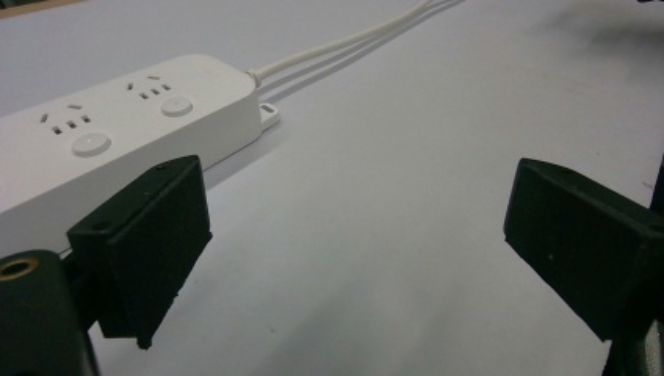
(1) Which sits closer to the camera, pixel (451, 72) or pixel (39, 173), in this frame?
Solution: Pixel (39, 173)
(2) Which sits closer to the camera, pixel (216, 66) or pixel (375, 271), in this frame?
Solution: Pixel (375, 271)
(3) Would you say pixel (101, 198) sits under 8 cm away from the camera? Return a boolean.
Solution: False
(4) In this picture, how far from the camera is pixel (54, 193)?
Solution: 13.0 cm
